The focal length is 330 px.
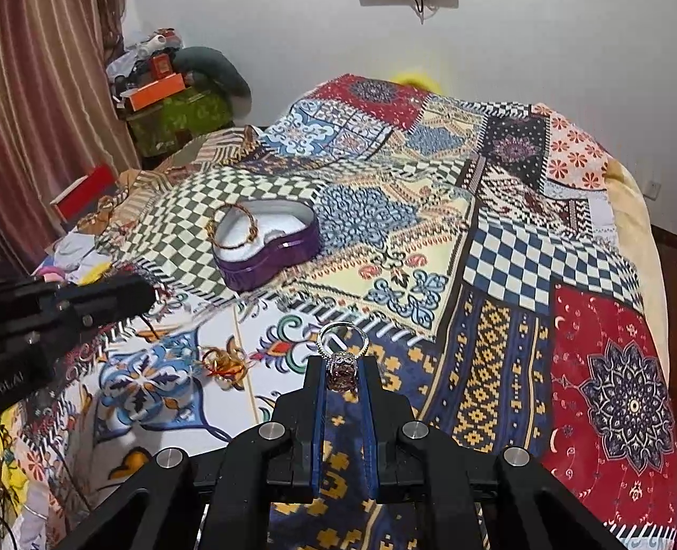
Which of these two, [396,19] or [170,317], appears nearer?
[170,317]

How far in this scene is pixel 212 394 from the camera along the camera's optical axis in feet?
0.57

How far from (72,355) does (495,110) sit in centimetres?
84.4

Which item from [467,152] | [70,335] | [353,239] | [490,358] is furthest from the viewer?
[467,152]

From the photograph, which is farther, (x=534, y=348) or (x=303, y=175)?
(x=303, y=175)

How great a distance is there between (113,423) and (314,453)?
0.519 ft

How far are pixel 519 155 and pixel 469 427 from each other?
572 millimetres

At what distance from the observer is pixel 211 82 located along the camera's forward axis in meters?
1.42

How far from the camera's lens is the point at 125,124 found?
1.43m

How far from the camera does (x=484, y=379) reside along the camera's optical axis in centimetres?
19.3

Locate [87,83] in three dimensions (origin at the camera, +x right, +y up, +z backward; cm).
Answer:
(-137.3, 107.4, -117.3)

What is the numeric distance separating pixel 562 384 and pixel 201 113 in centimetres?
180.3

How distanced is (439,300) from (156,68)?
163.9 centimetres

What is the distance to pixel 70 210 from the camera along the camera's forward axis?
0.92 meters

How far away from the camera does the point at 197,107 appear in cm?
142.9

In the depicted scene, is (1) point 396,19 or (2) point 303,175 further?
(1) point 396,19

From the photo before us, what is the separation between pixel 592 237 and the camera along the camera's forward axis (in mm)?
380

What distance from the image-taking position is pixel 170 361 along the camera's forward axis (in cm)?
19.4

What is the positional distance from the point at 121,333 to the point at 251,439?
24.2 cm

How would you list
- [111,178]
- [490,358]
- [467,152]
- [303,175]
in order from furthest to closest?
[111,178], [467,152], [303,175], [490,358]

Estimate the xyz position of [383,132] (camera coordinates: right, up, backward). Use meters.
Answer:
(0.087, 0.278, -0.596)

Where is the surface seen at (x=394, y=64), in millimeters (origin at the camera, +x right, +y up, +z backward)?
(246, 917, -1206)

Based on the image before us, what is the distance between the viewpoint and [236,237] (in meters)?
0.30
